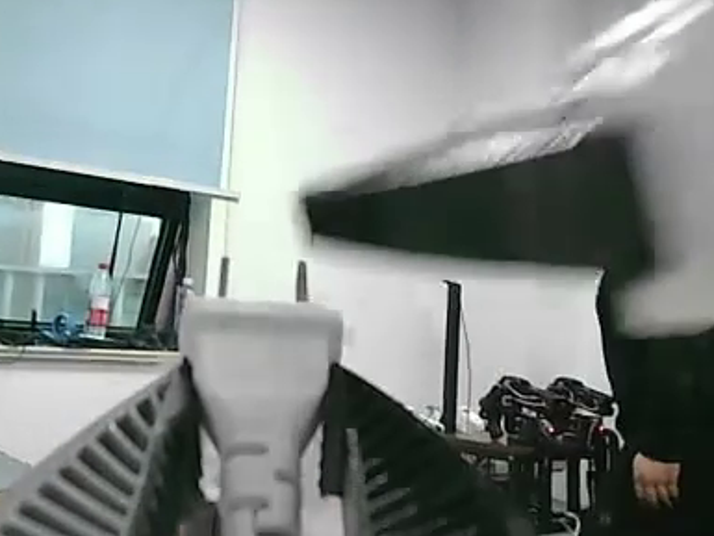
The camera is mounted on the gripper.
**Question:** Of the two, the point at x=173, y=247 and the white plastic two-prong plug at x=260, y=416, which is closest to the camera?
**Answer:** The white plastic two-prong plug at x=260, y=416 is closer.

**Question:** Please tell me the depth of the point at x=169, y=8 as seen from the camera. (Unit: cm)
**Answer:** Roughly 200.0 centimetres.

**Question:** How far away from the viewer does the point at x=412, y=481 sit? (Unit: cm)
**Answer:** 10.0 centimetres from the camera.

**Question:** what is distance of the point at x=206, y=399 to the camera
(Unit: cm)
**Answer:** 11.7 centimetres from the camera.

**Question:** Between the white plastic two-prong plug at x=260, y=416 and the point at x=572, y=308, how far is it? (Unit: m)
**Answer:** Just about 2.553 metres.

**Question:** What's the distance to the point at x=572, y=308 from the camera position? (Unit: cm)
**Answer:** The camera is 258.4 centimetres from the point at x=572, y=308.

